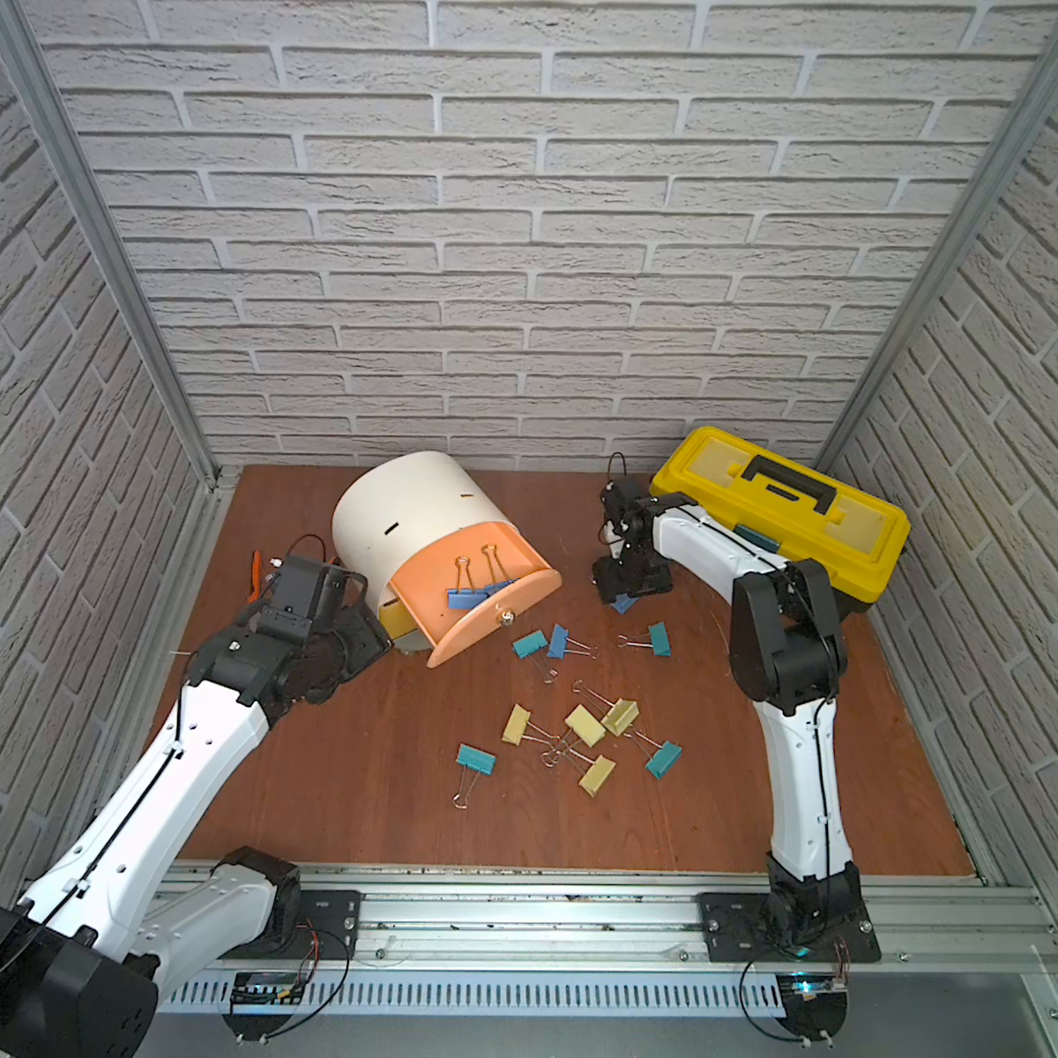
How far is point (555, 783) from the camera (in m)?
0.870
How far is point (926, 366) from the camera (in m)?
0.973
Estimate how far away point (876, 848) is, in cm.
81.8
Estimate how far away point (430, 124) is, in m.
0.806
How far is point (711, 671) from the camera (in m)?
0.973
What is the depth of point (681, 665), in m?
0.985
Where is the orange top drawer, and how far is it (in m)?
(423, 588), 0.843 m
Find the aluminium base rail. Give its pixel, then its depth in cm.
(550, 920), 77.2 cm
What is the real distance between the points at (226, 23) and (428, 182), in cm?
27.7
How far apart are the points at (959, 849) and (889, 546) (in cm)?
40.0
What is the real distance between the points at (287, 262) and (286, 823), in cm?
79.0
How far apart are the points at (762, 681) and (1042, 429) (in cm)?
51.1
